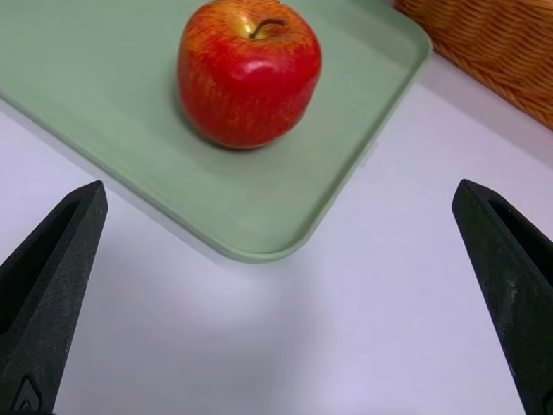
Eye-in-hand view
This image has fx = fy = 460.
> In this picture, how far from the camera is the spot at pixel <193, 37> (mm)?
225
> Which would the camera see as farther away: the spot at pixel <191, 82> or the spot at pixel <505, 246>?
spot at pixel <191, 82>
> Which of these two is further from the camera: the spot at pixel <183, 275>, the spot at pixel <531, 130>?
spot at pixel <531, 130>
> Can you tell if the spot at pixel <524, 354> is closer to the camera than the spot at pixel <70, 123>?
Yes.
